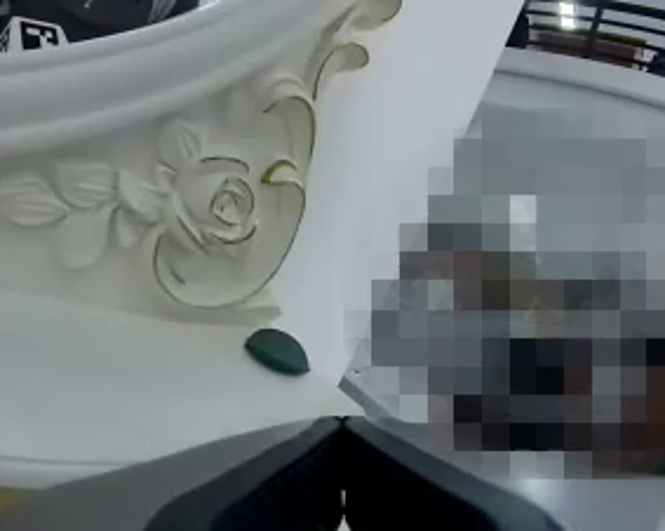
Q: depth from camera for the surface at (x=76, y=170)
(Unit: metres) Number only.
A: 0.17
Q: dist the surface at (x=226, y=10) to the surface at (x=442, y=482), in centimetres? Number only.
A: 24
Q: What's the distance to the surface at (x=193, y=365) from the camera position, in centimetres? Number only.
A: 23
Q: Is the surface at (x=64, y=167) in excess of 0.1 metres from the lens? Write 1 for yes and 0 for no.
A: 1
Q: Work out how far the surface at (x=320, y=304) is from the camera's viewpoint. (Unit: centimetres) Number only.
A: 41
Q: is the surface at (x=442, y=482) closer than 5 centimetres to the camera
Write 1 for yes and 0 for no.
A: 0
